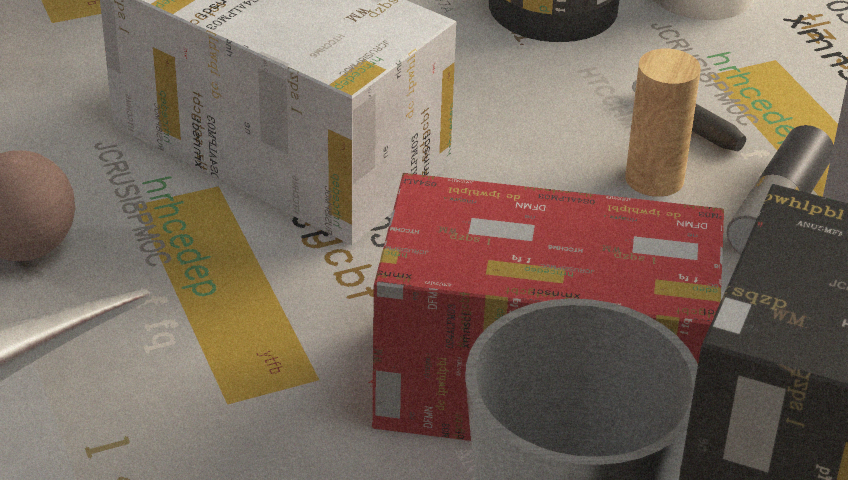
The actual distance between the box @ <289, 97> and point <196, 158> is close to 0.074 meters.
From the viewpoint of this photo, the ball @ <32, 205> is 0.686 meters away.
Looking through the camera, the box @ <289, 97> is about 0.700 meters away.
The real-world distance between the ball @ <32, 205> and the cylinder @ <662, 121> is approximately 0.249 meters.
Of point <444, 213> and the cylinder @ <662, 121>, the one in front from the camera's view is point <444, 213>.
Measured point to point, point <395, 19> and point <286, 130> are 0.062 meters apart.
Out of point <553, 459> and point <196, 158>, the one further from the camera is point <196, 158>.
